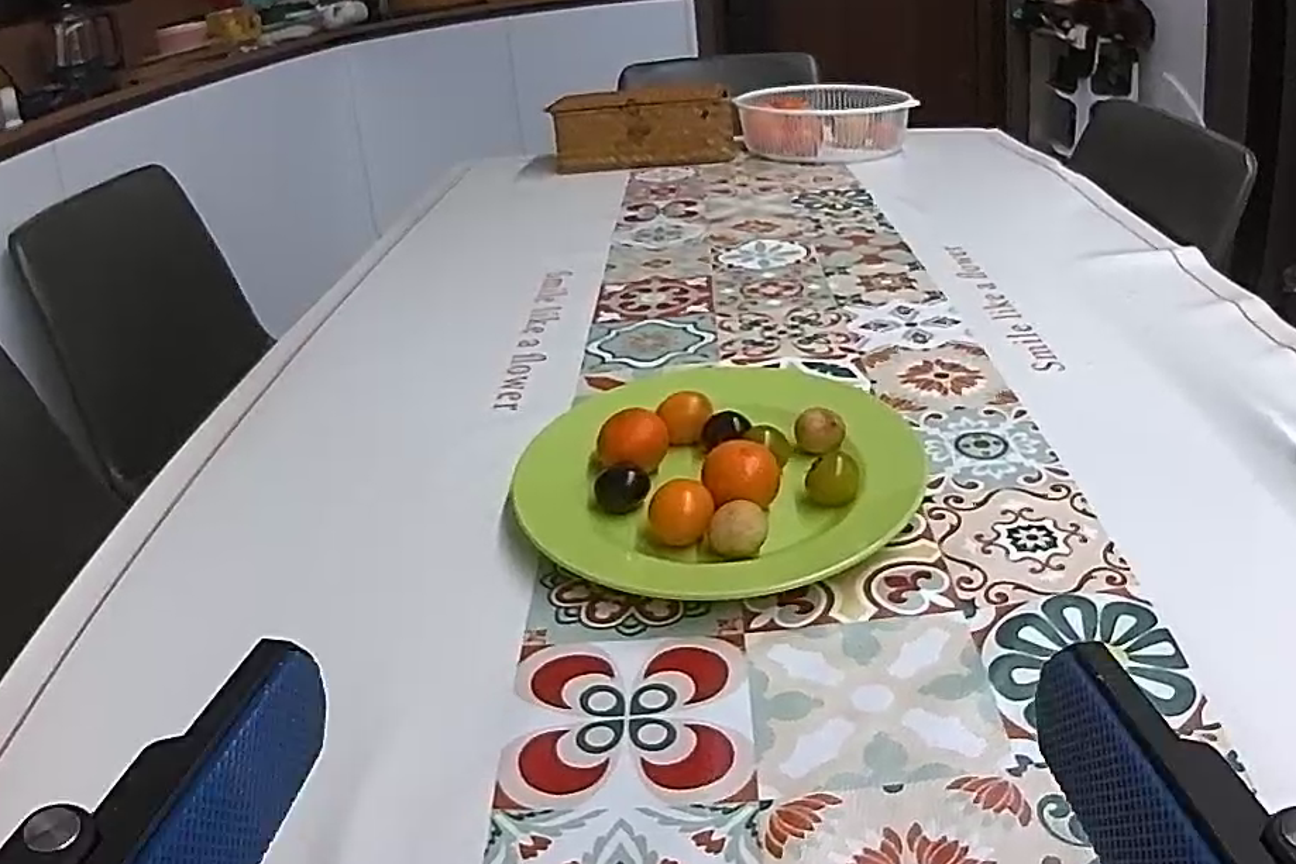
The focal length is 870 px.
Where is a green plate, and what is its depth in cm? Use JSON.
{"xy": [811, 540], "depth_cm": 41.2}
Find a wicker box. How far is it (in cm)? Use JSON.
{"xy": [655, 127], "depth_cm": 118.0}
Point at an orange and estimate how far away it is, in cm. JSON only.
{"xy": [741, 470], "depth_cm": 43.1}
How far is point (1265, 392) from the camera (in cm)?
51.5
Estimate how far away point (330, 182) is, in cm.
186.6
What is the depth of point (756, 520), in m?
0.407
